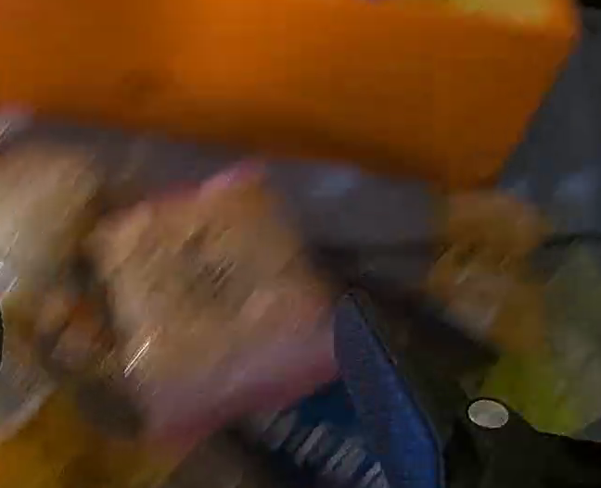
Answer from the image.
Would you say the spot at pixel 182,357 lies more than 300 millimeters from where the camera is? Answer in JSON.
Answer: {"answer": false}
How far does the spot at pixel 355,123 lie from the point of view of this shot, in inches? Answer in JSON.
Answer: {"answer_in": 9.8}
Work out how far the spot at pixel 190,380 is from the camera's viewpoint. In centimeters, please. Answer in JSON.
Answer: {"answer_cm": 18.4}
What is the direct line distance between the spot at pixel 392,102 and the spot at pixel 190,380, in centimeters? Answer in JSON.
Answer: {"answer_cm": 13.5}
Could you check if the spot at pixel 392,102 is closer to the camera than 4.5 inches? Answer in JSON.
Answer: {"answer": false}
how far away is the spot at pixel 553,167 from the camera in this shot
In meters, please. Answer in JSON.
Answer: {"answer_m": 0.295}
